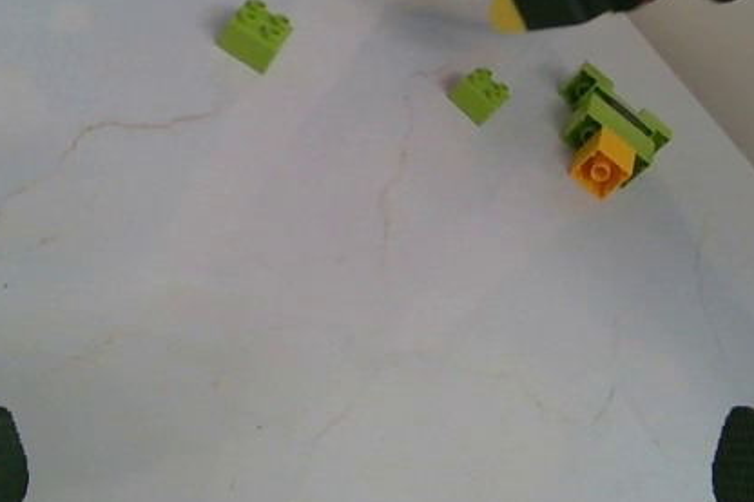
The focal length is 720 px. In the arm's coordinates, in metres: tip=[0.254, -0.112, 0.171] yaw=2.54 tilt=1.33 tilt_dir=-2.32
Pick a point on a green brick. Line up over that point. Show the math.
Green brick: pixel (256, 33)
Where the gripper would land: below the picture
Gap right in the picture ~ 0.008 m
Gap up in the picture ~ 0.304 m
Picture right, in the arm's axes = (cos(yaw), sin(yaw)) = (cos(2.54), sin(2.54)) = (-0.824, 0.566)
Picture up, in the arm's axes = (-sin(yaw), cos(yaw)) = (-0.566, -0.824)
Move = gap right * picture right + gap up * picture up = 0.008 * (-0.824, 0.566) + 0.304 * (-0.566, -0.824) = (-0.179, -0.246) m
Target = tip + move = (0.254, -0.112) + (-0.179, -0.246) = (0.075, -0.358) m
Distance to move = sqrt((-0.179)**2 + (-0.246)**2) = 0.304 m
Lined up already (within 0.02 m)? 0.304 >= 0.02, so no
